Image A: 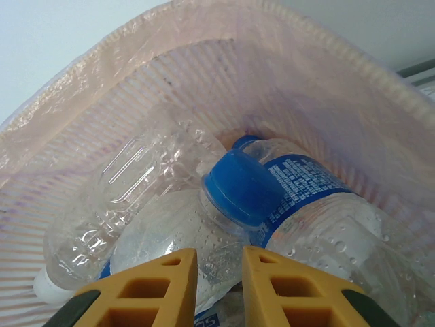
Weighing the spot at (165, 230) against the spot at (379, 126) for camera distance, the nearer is the spot at (379, 126).
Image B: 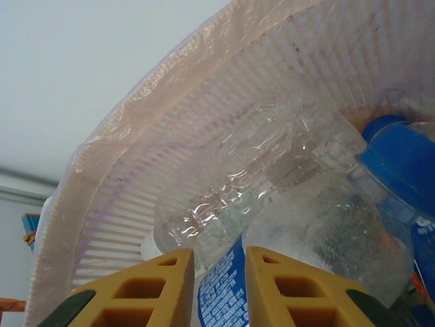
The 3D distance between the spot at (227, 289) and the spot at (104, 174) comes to 11.6 cm.
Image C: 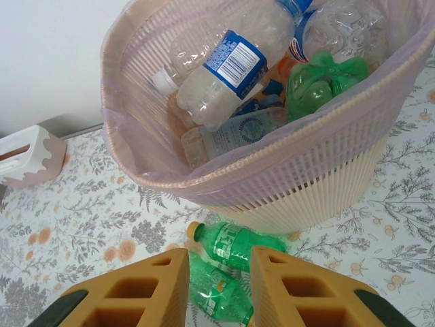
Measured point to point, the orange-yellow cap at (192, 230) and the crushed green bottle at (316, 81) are 31.5 cm apart.
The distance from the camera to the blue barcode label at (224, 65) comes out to 24.2 cm.
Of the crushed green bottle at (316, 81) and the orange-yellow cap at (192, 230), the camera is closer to the crushed green bottle.
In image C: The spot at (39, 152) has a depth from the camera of 66.3 cm.
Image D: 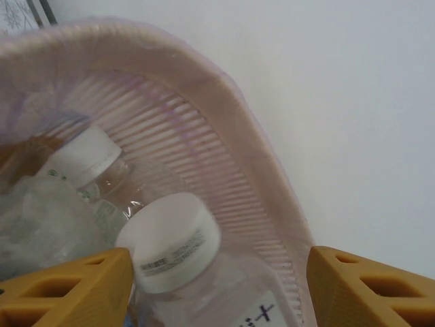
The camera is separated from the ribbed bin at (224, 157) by 16.0 cm.
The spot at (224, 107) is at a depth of 13.3 cm.
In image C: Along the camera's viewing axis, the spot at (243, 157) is 15.3 cm out.
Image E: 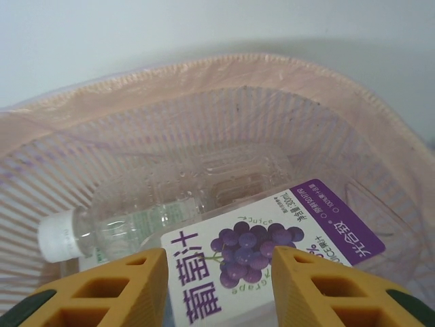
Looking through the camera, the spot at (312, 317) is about 5.7 cm away.
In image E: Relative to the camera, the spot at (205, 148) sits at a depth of 22.5 cm.
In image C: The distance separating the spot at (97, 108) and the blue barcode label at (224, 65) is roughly 60.5 cm.
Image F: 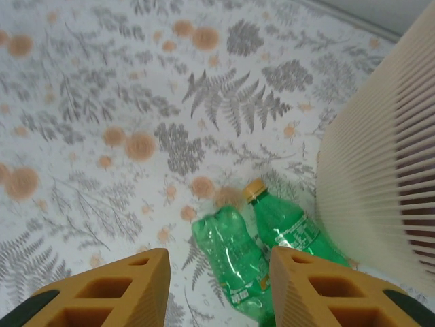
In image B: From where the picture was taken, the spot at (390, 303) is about 10.1 cm away.
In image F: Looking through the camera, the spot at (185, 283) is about 34.1 cm away.
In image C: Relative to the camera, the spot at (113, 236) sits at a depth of 55.4 cm.
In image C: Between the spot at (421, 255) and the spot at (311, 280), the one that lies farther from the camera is the spot at (421, 255).
